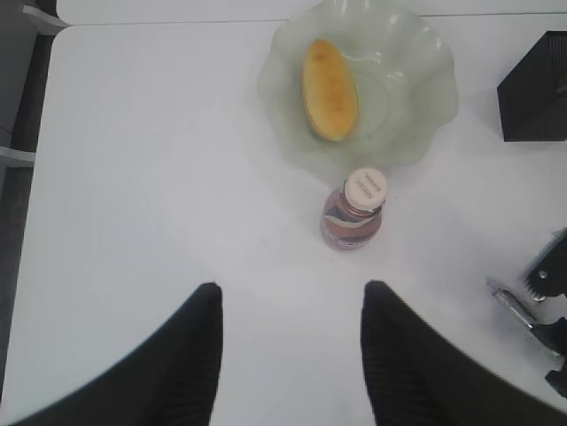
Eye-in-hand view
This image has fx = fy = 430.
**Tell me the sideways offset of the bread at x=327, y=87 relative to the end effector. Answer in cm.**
right 4.1 cm

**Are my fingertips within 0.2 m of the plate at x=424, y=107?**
no

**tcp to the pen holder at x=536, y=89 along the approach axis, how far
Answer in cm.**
35.4 cm

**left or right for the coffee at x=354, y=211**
right

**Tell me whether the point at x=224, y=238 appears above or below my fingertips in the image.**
above

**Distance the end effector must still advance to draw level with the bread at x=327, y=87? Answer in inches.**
14.8 in

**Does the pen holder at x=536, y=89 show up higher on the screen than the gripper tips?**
yes

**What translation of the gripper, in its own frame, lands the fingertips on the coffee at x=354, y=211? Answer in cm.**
right 5.3 cm, down 6.4 cm, forward 22.3 cm

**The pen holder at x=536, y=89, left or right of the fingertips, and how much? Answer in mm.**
right 250 mm

